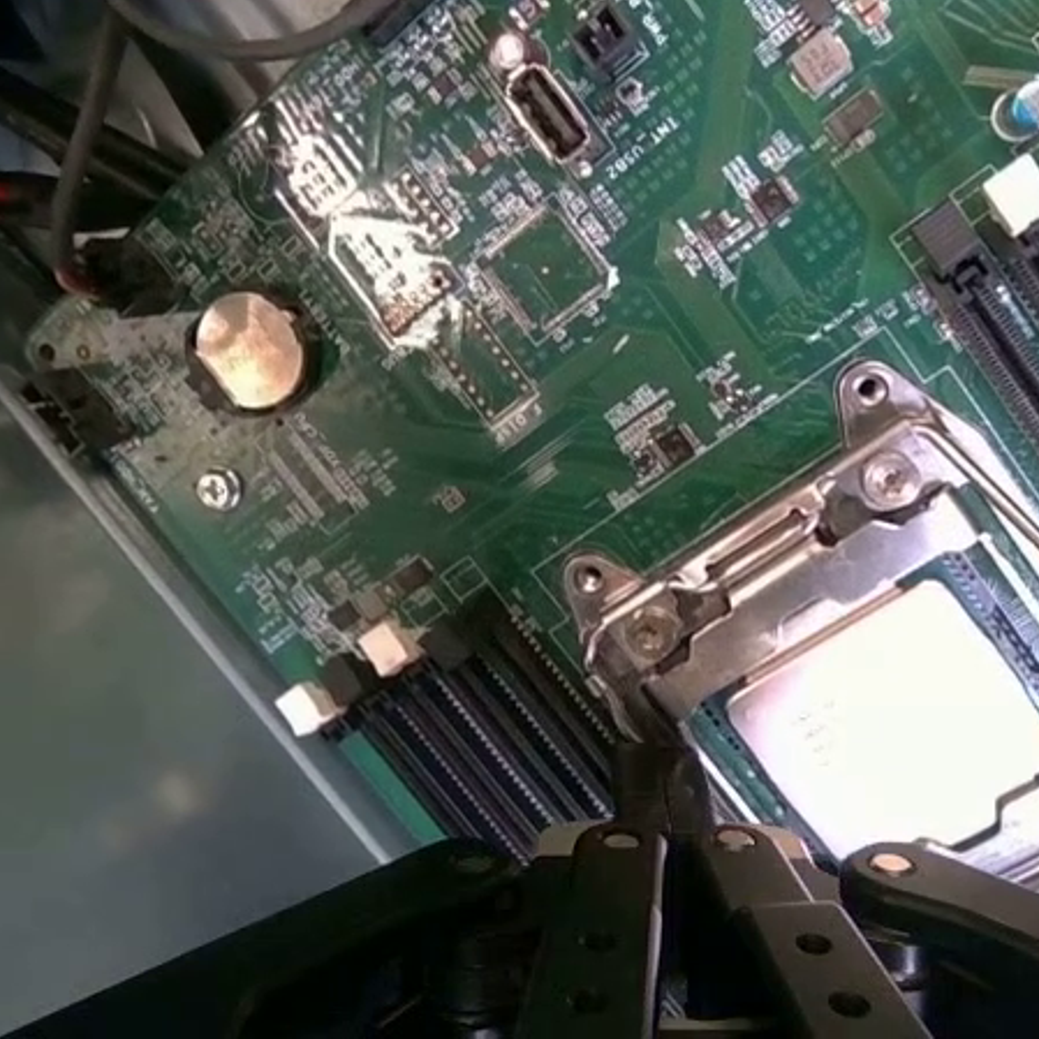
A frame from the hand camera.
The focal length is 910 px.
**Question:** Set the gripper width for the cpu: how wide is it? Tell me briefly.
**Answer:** The cpu is roughly 0.042 meters across.

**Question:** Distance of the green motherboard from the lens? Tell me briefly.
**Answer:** The green motherboard is at a depth of 0.148 meters.

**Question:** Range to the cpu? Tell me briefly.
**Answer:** Along the camera's viewing axis, the cpu is 0.147 meters out.

